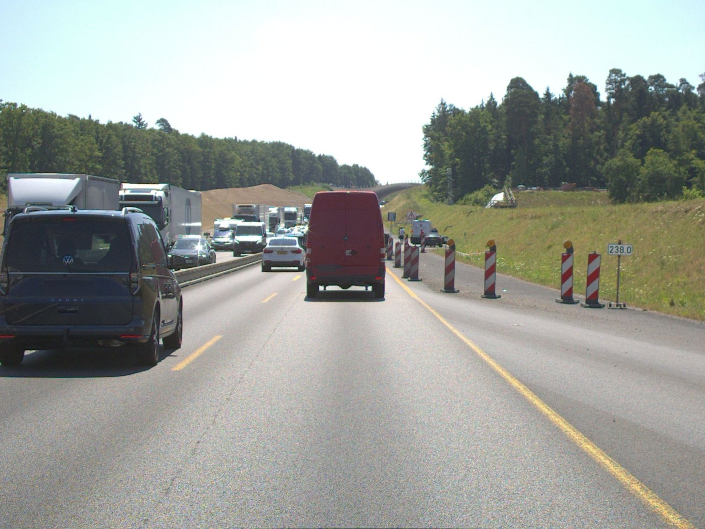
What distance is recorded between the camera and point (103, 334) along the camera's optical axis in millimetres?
15916

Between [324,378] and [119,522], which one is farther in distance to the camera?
[324,378]

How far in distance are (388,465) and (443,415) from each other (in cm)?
293

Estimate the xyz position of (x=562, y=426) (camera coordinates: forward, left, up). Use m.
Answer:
(12.17, -1.70, -1.30)

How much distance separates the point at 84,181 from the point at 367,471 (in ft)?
134

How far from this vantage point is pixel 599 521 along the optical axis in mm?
8206

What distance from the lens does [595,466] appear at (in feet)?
33.2

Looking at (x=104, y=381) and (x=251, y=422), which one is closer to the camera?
(x=251, y=422)

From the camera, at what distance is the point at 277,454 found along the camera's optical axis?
1065 cm

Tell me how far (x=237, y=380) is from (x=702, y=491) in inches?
297

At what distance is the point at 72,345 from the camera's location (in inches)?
623

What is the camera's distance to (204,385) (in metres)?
15.2

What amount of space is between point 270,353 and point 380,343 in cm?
224

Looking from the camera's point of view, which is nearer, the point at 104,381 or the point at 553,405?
the point at 553,405

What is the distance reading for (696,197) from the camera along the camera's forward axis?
206 ft

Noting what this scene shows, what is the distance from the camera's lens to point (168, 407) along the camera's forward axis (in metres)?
13.4

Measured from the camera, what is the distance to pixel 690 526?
807 centimetres

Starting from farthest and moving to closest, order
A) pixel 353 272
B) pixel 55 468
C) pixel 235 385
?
pixel 353 272 → pixel 235 385 → pixel 55 468

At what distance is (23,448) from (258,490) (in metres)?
2.41

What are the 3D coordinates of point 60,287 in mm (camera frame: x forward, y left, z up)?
(15962, 3079, -240)

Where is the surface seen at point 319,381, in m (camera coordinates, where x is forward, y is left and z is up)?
(15.87, 0.34, -1.22)

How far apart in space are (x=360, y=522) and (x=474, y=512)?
0.69 metres

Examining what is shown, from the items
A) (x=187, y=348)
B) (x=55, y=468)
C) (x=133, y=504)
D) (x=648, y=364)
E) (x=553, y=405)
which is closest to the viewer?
(x=133, y=504)
